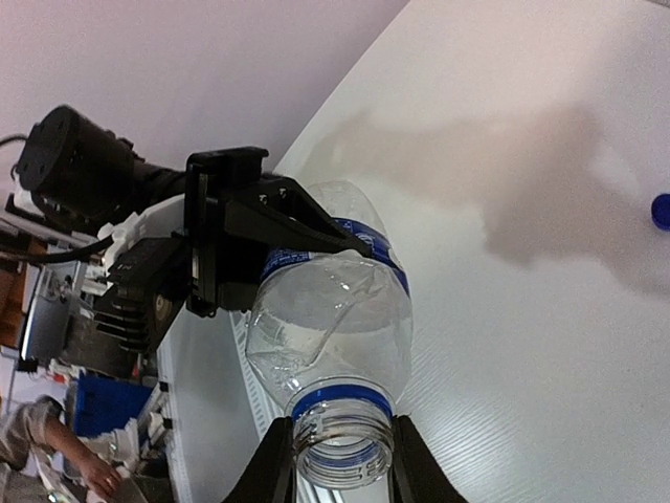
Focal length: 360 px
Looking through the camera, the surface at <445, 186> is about 41.0 cm away.
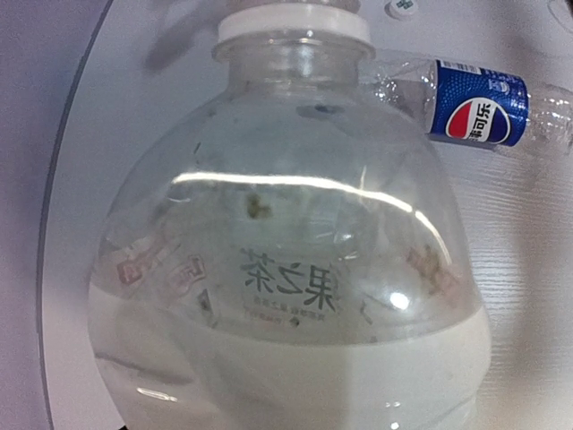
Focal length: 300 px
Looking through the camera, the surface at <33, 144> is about 35.3 cm away.
